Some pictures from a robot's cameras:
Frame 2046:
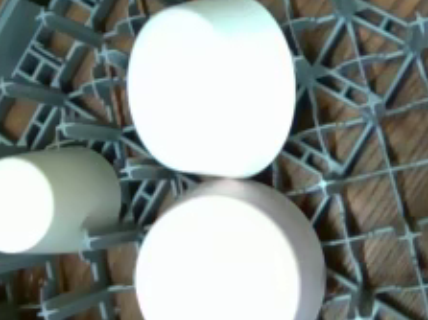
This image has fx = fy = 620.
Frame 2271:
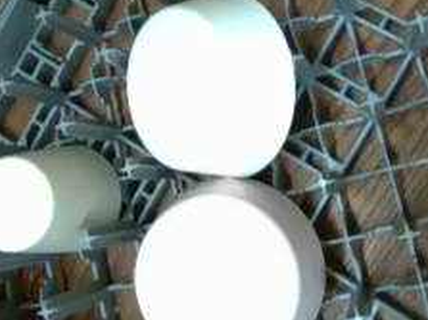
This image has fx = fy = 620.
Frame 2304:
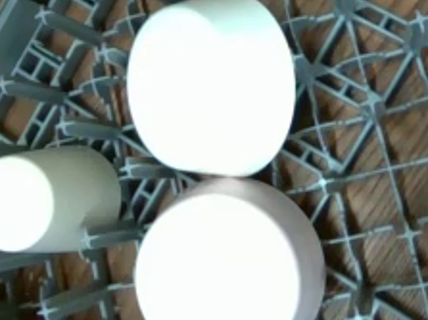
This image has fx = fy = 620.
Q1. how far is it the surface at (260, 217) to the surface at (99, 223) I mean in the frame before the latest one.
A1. 12.0 cm

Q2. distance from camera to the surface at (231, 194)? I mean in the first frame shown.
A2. 37.1 cm

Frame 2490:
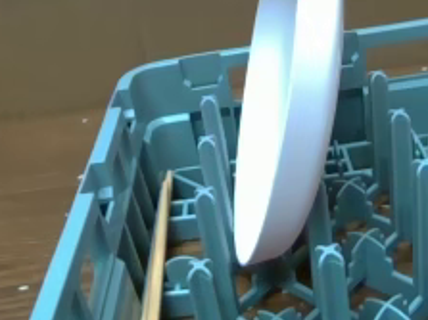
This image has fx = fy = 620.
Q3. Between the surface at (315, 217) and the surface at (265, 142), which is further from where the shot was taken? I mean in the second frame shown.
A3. the surface at (315, 217)

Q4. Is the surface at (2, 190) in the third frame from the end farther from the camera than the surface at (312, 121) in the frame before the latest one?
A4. no

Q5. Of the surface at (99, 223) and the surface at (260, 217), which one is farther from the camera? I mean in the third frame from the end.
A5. the surface at (99, 223)

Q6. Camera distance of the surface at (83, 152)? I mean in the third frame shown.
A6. 42.8 cm

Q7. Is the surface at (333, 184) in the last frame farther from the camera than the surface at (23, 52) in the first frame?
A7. no

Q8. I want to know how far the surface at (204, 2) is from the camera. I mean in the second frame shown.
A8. 36.1 cm

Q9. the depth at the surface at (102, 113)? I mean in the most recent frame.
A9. 64.2 cm

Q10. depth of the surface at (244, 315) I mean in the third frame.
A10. 36.0 cm

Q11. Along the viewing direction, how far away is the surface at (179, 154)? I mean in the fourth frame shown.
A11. 46.2 cm

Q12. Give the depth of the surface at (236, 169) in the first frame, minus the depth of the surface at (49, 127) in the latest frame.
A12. -25.9 cm

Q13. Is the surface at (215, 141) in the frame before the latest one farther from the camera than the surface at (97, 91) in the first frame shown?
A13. no

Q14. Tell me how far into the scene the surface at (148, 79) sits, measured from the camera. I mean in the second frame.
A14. 38.2 cm

